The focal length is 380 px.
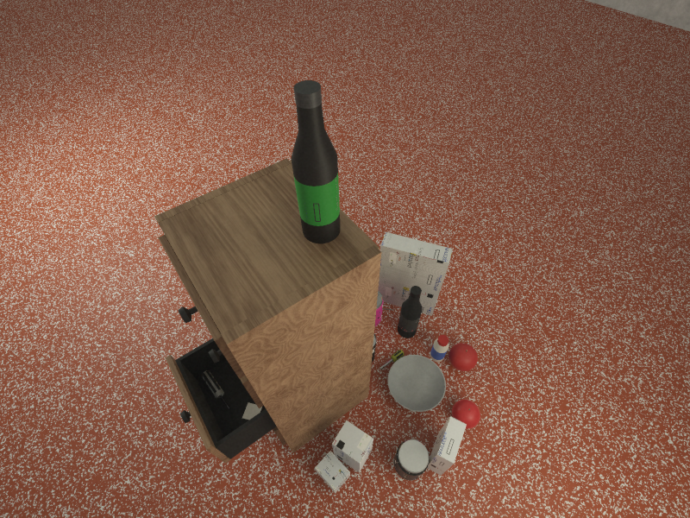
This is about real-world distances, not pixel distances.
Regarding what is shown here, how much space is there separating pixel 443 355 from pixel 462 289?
28.6 cm

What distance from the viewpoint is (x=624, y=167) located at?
1.686 m

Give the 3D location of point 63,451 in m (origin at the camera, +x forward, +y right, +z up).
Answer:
(1.013, -0.755, -0.517)

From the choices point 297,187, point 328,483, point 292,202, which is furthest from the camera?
point 328,483

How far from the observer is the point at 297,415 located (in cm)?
82.2

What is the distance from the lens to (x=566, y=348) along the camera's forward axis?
1.167 m

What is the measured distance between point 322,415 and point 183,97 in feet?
6.388

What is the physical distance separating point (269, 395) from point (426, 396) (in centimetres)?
57.5

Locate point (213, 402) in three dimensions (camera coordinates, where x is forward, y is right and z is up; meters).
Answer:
(0.907, -0.316, -0.345)

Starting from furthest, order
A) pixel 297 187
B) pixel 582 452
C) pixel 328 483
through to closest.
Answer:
1. pixel 582 452
2. pixel 328 483
3. pixel 297 187

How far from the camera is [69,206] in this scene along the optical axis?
1596mm

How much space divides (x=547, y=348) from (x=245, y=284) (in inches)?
40.23

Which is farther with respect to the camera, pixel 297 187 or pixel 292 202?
pixel 292 202

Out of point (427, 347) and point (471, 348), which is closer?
point (471, 348)

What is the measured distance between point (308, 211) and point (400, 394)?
0.746m

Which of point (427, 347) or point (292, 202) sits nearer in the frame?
point (292, 202)

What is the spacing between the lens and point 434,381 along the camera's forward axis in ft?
3.603

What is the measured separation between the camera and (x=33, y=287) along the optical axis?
1346 mm

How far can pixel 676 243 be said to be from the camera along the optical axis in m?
1.411

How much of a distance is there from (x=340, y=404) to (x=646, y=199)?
4.973 feet

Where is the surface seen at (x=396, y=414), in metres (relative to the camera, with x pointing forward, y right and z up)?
(1.056, 0.143, -0.435)

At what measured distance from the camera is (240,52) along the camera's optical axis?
8.063 feet

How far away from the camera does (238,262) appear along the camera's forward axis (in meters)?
0.560
